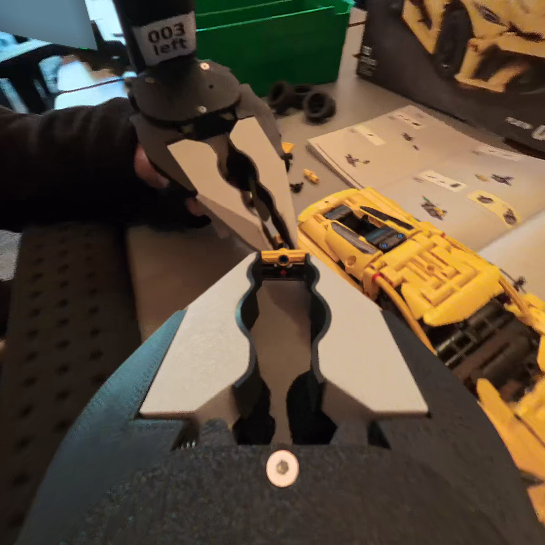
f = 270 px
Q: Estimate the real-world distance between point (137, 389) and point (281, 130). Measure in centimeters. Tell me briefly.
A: About 43.4 centimeters apart.
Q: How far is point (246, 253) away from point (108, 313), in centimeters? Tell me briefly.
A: Best guess: 13.5 centimeters.
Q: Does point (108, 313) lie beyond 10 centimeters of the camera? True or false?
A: True
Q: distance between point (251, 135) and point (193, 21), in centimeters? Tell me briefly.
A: Estimated: 7.6 centimeters.
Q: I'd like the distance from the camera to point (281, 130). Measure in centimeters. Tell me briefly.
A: Roughly 42.2 centimeters from the viewpoint.
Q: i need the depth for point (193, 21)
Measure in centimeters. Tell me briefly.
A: About 18.2 centimeters from the camera.
